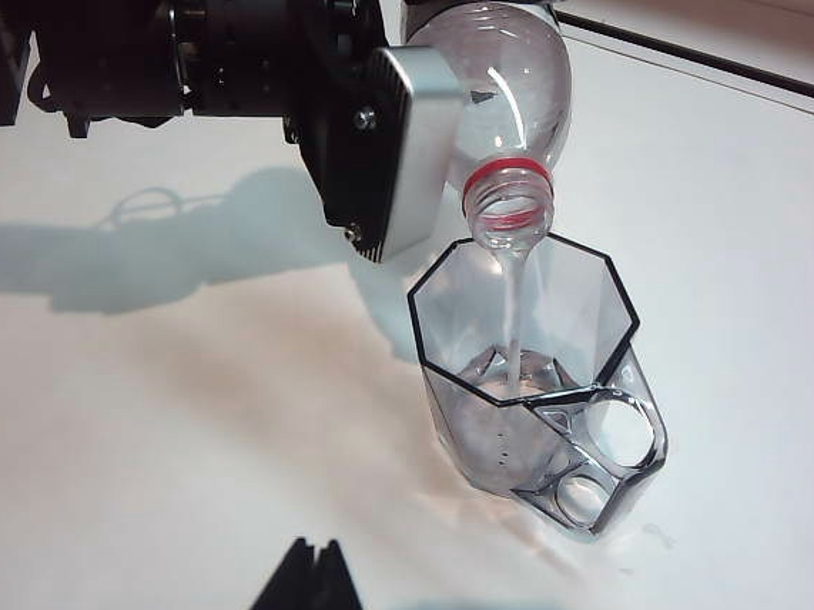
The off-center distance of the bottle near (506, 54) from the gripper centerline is 4.8 cm to the right.
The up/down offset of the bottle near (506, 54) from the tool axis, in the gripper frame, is 4.3 cm up.
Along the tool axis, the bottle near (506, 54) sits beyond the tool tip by 16.9 cm.
